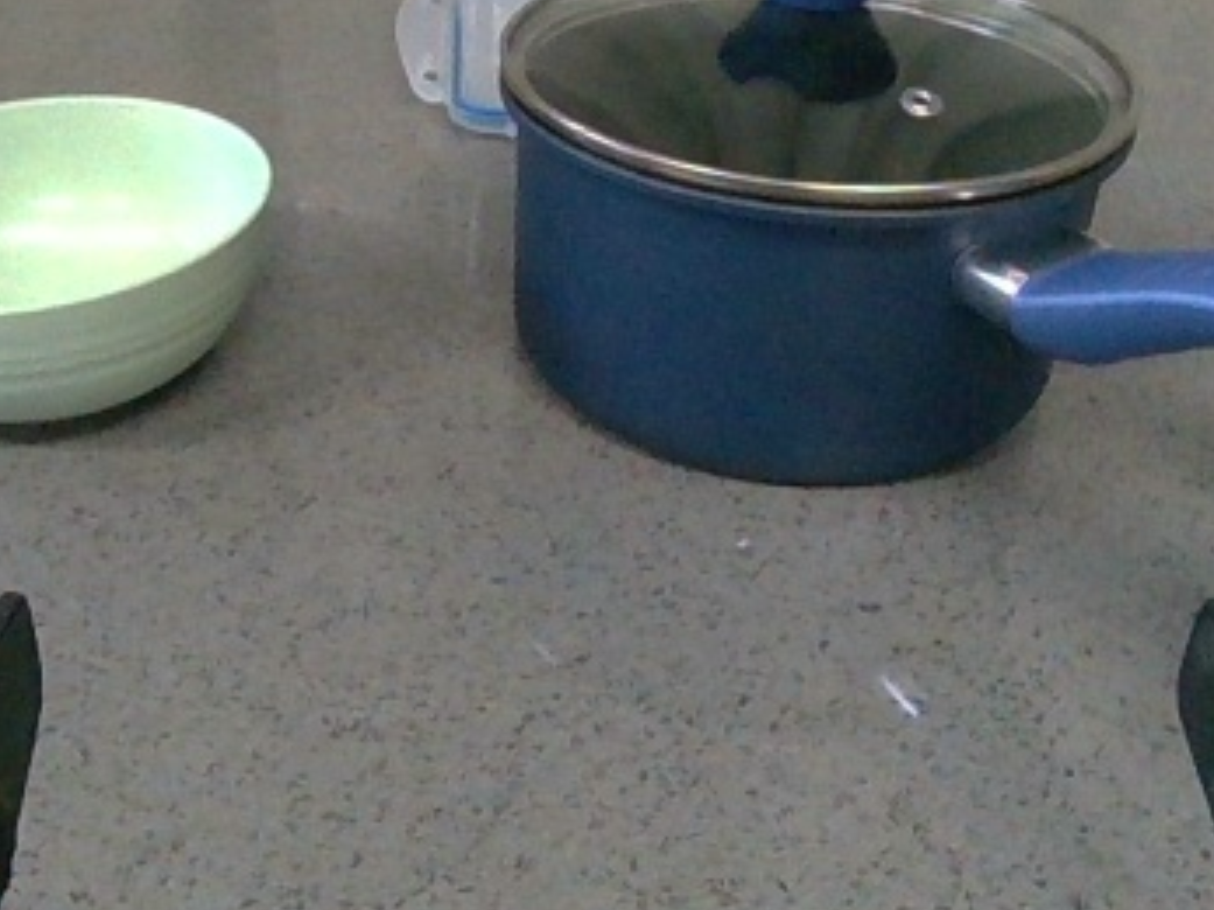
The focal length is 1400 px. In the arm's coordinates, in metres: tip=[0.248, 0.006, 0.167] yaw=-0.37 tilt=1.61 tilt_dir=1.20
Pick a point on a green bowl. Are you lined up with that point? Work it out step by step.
Green bowl: pixel (26, 253)
Where the gripper would land, going straight down: below the image
Offset right in the image ≈ -0.152 m
Offset up in the image ≈ 0.317 m
Image right, in the arm's axes = (cos(yaw), sin(yaw)) = (cos(-0.37), sin(-0.37)) = (0.932, -0.362)
Image up, in the arm's axes = (-sin(yaw), cos(yaw)) = (0.362, 0.932)
Move = offset right * image right + offset up * image up = -0.152 * (0.932, -0.362) + 0.317 * (0.362, 0.932) = (-0.027, 0.350) m
Goal = tip + move = (0.248, 0.006) + (-0.027, 0.350) = (0.221, 0.356) m
Distance to move = sqrt((-0.027)^2 + 0.350^2) = 0.351 m
Lined up (within 0.02 m)? 0.351 >= 0.02, so no
